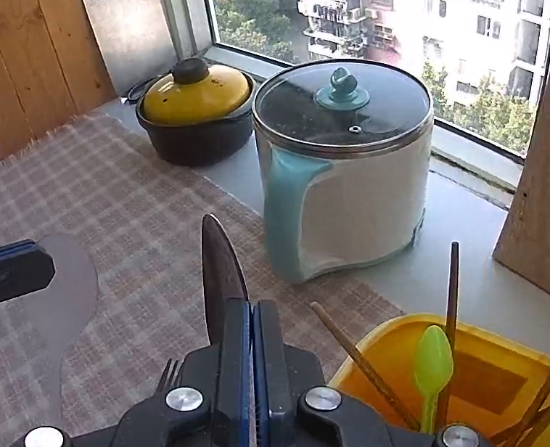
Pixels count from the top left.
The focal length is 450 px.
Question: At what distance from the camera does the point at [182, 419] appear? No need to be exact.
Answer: Approx. 7 cm

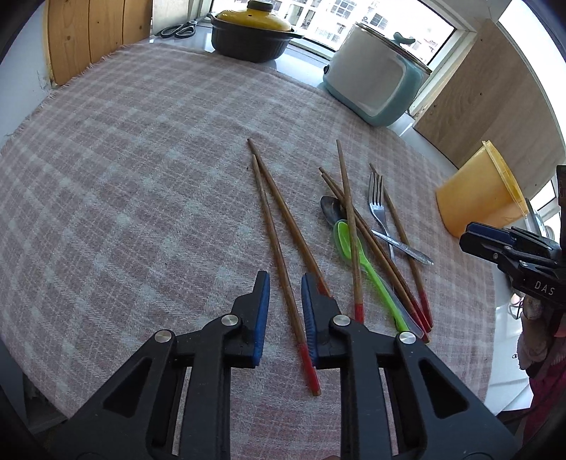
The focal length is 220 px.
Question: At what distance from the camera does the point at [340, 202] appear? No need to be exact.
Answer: Approx. 21 cm

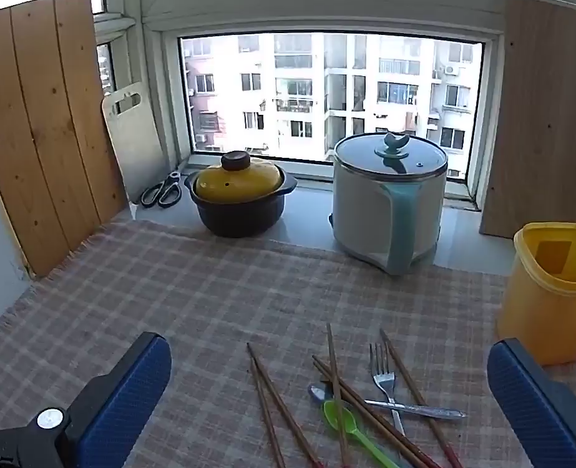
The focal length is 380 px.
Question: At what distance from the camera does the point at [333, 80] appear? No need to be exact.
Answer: Approx. 71 cm

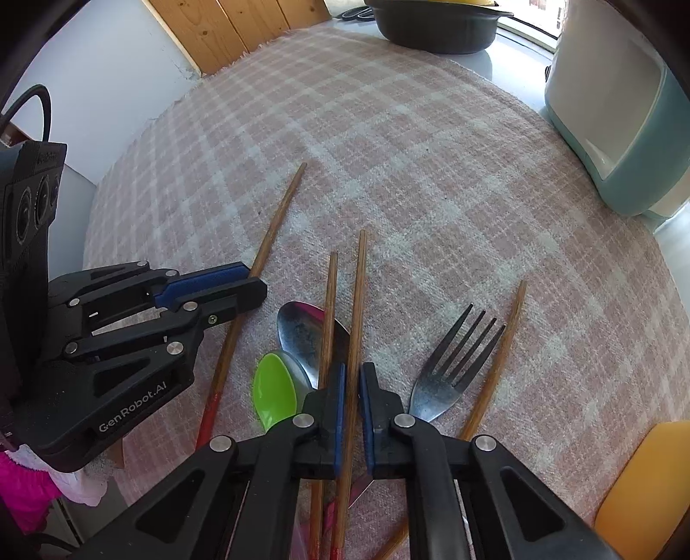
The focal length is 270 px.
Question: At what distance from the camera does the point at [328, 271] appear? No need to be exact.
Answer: Approx. 14 cm

